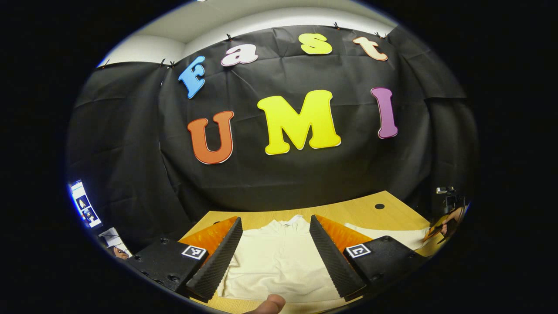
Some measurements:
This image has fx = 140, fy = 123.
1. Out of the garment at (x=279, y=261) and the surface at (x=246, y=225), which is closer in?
garment at (x=279, y=261)
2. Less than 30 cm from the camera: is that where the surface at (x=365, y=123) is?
no
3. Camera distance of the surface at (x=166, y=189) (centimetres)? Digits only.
67.7
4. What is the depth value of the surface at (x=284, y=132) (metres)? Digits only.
0.617
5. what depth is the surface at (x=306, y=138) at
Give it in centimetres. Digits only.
60.8
